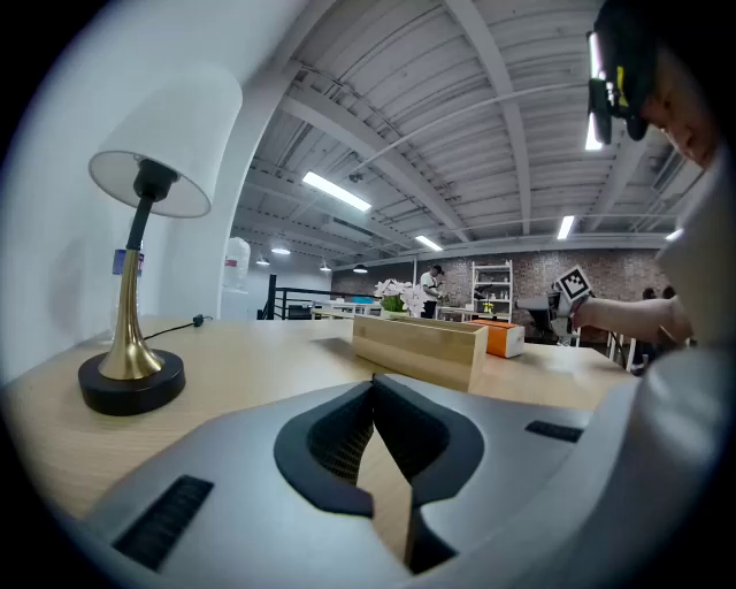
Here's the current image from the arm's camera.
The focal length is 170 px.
Depth estimate for point (213,245), please. (Unit: centimeters)
approx. 68.2 centimetres
Which is at a greater distance from the camera, the container @ (416,345) or point (337,190)?
point (337,190)
Which one is deeper in the image, point (239,333) or point (528,259)?
point (528,259)
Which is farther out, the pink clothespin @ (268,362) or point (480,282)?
pink clothespin not found
